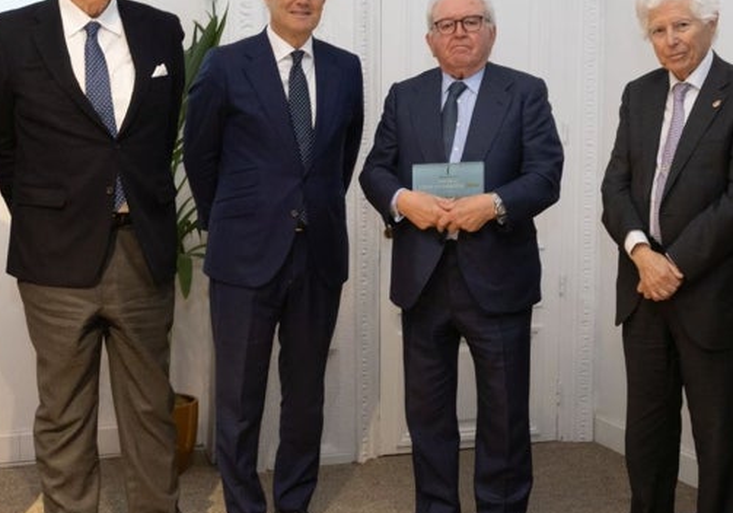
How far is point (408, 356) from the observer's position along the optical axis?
12.3ft

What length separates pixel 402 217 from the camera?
3.64 m

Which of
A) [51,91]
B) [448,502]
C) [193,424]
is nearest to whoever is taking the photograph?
[51,91]

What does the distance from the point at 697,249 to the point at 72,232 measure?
5.55 feet

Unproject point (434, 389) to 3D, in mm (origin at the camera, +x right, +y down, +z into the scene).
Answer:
(212, 412, 3728)

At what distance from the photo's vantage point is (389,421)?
198 inches

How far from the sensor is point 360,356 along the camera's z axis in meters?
4.95

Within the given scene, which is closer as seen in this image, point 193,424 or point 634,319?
point 634,319

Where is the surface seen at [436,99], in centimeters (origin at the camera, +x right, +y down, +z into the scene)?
(21, -47, 365)

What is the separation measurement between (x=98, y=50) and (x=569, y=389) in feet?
9.27

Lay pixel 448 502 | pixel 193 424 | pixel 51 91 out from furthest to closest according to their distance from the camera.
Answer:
pixel 193 424 > pixel 448 502 > pixel 51 91

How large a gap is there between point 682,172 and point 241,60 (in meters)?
1.33

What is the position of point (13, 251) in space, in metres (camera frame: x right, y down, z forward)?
(-0.97, -0.01, 3.34)

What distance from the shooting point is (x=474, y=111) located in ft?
11.9

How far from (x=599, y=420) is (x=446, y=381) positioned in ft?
5.69

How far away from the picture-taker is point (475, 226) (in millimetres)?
3462

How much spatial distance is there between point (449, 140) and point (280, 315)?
2.44 ft

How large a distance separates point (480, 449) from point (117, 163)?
141cm

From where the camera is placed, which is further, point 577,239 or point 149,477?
point 577,239

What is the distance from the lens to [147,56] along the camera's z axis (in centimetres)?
332

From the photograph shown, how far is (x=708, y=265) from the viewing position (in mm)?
3294

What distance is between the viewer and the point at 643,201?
351 centimetres

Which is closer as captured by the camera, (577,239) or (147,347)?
(147,347)
